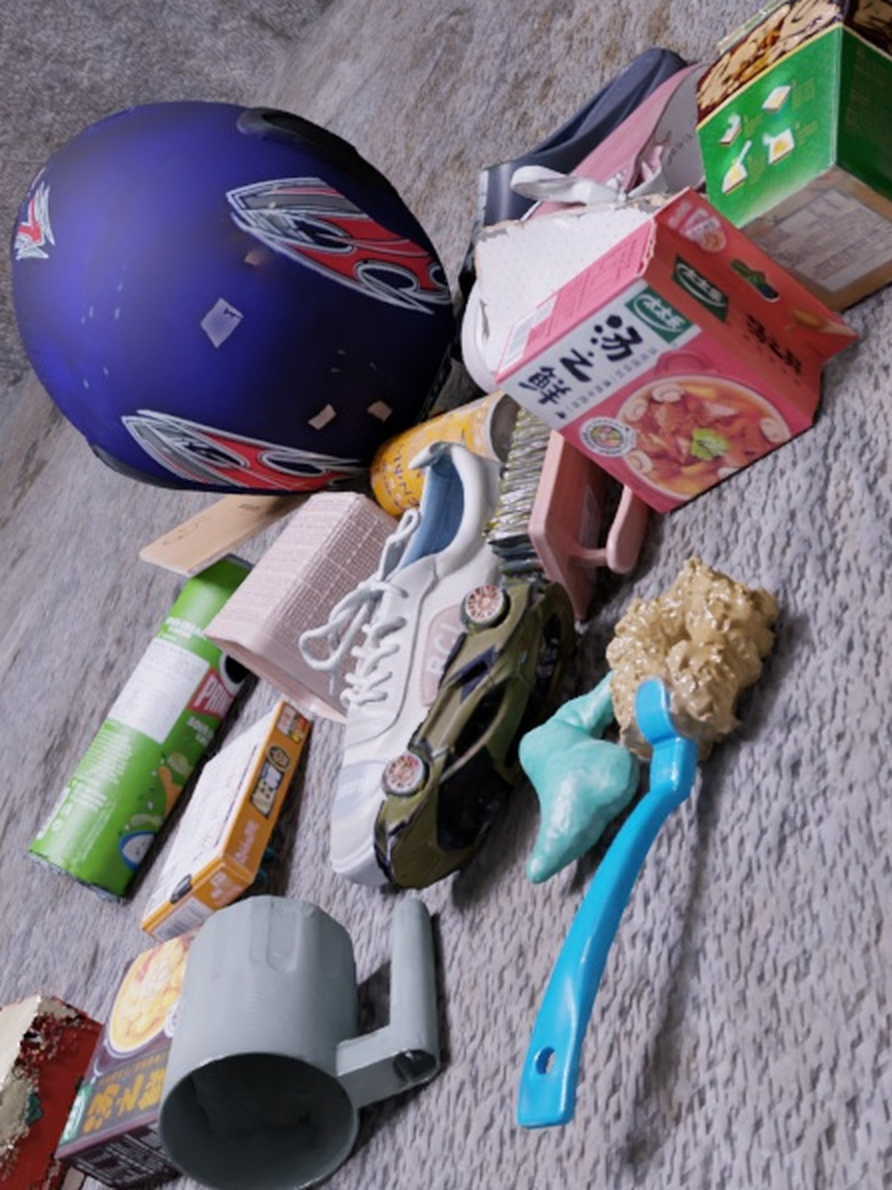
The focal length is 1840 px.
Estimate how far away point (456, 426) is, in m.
1.048
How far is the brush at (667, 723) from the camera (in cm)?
70.0
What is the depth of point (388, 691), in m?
0.887
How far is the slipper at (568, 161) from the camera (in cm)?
124.5
